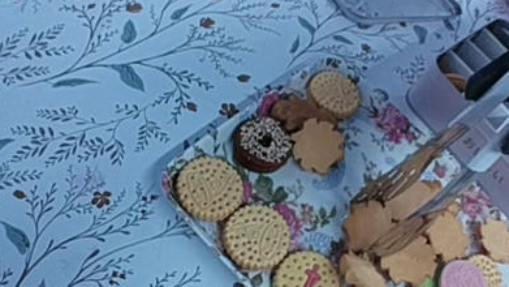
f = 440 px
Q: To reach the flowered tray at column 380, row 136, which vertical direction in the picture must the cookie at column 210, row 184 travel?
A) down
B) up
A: B)
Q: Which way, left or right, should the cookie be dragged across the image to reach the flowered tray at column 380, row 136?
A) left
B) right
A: B)
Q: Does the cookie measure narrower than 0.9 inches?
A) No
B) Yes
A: A)
